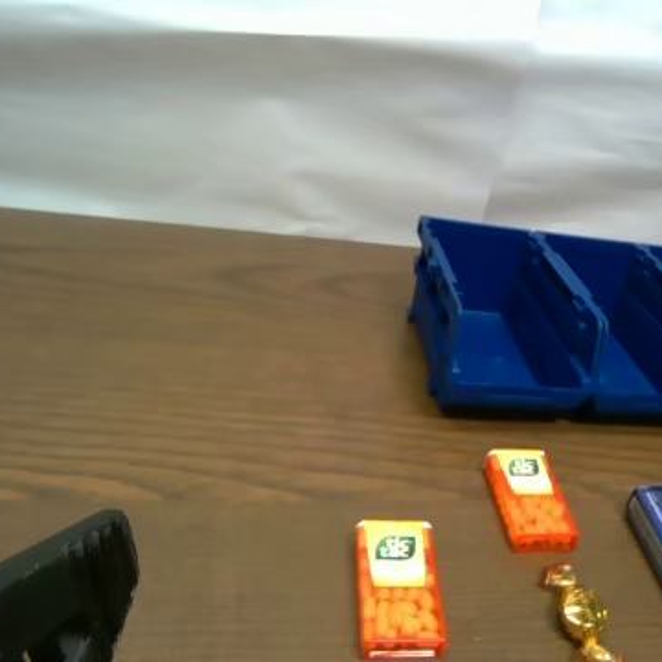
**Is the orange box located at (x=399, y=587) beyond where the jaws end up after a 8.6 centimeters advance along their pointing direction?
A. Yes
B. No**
A. Yes

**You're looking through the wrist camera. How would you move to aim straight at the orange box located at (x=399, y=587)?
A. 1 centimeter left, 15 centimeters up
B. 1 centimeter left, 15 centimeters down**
B. 1 centimeter left, 15 centimeters down

